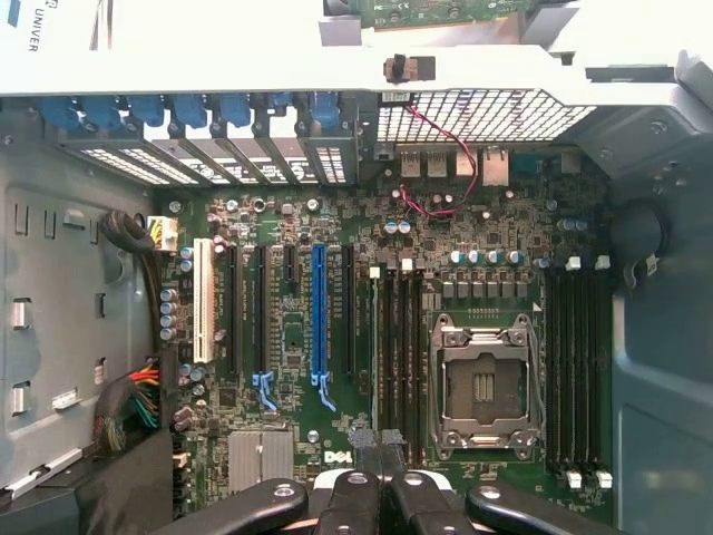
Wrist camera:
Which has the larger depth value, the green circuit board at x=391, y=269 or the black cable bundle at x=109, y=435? green circuit board
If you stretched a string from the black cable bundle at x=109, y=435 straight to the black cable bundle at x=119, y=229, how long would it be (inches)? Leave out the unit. 5
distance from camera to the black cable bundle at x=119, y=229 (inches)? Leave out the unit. 10
